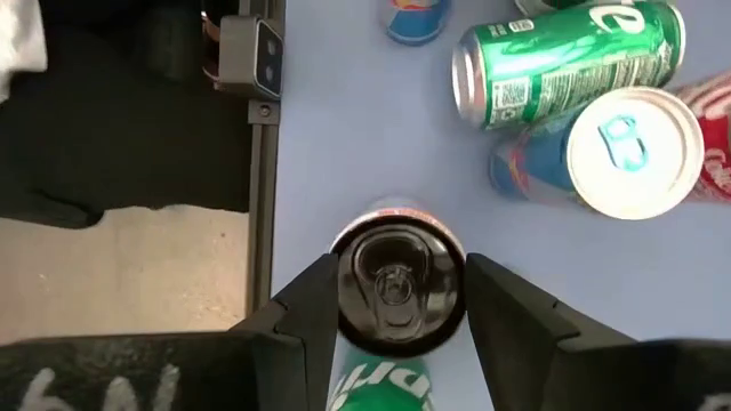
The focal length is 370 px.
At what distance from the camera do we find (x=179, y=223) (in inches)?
41.80

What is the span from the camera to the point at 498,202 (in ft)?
0.894

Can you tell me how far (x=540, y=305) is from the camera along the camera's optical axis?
0.239 ft

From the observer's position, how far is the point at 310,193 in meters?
0.277

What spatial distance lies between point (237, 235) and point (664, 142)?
1.030 meters

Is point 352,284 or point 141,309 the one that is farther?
point 141,309

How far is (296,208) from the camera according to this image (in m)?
0.279

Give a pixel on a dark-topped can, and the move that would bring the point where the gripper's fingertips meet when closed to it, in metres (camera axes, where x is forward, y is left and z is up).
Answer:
(393,283), offset (0.015, 0.002, -0.007)

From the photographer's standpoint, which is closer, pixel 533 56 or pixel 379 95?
pixel 533 56

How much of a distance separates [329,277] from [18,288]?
1470 millimetres

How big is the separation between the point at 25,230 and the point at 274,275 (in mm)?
1246

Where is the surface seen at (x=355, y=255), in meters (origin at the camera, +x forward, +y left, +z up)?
(0.125, 0.004, -0.016)

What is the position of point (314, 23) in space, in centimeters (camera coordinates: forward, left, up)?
(26.8, 3.8, 13.3)

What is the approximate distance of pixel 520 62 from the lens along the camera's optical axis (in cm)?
20.8

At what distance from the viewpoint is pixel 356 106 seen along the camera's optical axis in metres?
0.271

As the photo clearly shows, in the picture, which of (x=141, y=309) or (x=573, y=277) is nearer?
(x=573, y=277)

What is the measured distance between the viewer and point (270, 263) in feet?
0.935

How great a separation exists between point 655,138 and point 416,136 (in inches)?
5.93
